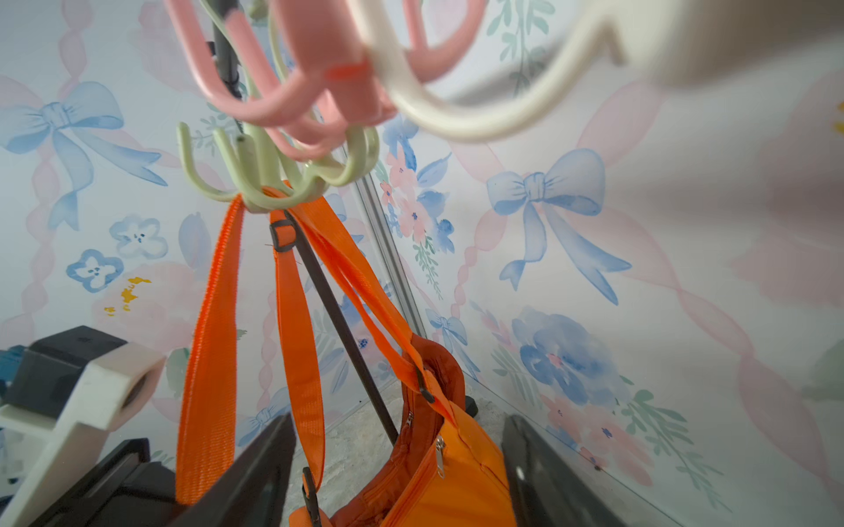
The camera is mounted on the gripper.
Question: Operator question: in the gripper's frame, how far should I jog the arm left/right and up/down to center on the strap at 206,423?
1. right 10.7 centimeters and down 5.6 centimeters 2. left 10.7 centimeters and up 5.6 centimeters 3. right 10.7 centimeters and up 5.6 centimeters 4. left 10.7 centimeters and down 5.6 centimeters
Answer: 4. left 10.7 centimeters and down 5.6 centimeters

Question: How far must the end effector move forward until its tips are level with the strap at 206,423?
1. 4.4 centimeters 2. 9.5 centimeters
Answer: 1. 4.4 centimeters

